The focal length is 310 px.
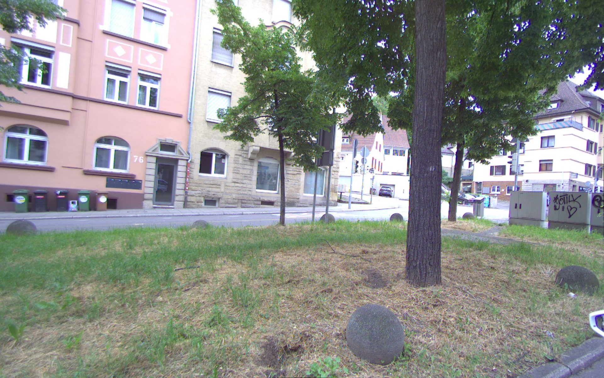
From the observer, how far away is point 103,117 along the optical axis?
585 inches

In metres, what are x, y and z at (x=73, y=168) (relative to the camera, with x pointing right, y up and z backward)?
(-10.67, 1.03, -14.35)

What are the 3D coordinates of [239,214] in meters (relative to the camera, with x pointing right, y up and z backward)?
(-3.02, -1.02, -14.52)

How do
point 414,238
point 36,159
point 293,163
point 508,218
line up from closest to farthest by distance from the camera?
point 414,238
point 293,163
point 508,218
point 36,159

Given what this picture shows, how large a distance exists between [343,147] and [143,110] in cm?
3543

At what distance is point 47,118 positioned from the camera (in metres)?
13.7

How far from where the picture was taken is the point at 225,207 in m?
16.7

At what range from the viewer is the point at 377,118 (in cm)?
606

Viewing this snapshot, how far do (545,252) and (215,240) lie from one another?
649cm

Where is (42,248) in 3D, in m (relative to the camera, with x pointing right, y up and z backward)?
(-4.22, -0.89, -4.99)

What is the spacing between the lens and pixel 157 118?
52.6ft

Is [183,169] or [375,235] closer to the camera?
[375,235]

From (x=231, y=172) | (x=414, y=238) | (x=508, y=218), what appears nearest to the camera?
(x=414, y=238)

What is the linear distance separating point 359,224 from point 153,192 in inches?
467

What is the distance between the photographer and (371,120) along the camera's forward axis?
5.95m

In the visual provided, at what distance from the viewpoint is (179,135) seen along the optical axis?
1656 cm

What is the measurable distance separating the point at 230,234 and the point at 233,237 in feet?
1.45

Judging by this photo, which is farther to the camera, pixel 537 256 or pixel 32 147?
pixel 32 147

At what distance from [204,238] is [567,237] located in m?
9.22

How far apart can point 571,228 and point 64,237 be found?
13.7 metres

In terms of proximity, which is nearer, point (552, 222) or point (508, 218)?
point (552, 222)

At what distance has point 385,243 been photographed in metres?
6.14

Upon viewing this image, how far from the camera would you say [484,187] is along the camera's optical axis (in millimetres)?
50665
